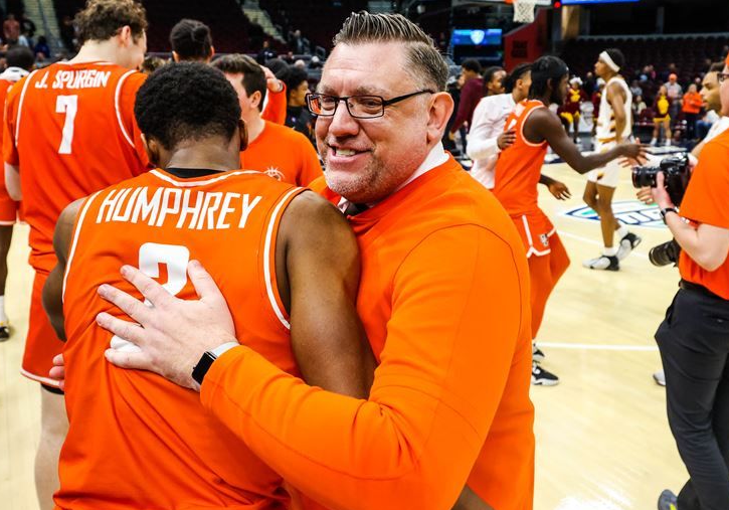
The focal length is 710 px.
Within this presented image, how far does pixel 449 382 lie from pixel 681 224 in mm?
1541

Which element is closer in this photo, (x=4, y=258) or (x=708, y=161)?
(x=708, y=161)

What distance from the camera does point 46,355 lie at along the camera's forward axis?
2693mm

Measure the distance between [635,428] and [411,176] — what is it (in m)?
2.76

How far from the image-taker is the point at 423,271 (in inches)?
41.7

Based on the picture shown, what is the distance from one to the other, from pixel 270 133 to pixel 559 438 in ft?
6.59

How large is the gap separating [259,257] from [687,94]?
1668 cm

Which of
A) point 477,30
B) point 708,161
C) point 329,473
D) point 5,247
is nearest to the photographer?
point 329,473

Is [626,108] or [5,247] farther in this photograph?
[626,108]

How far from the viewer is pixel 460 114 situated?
9.54 m

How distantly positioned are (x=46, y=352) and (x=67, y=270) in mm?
1506

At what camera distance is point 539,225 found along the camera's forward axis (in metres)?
3.65

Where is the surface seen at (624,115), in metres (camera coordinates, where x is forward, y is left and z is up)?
(6.52, -2.46, 1.33)

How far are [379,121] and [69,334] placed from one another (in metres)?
0.66

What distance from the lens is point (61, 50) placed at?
2046cm

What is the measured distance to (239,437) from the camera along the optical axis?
1054mm

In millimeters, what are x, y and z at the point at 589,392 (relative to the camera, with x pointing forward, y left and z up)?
(3894, -1266, -775)

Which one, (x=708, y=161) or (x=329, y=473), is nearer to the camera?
(x=329, y=473)

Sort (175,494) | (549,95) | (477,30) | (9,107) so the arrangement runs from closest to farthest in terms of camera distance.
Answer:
(175,494) < (9,107) < (549,95) < (477,30)

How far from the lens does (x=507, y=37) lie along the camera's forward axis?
961 inches

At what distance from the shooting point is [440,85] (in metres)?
1.30

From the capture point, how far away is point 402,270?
3.57 feet

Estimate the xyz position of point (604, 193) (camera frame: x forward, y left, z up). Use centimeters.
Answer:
(587, -204, 52)
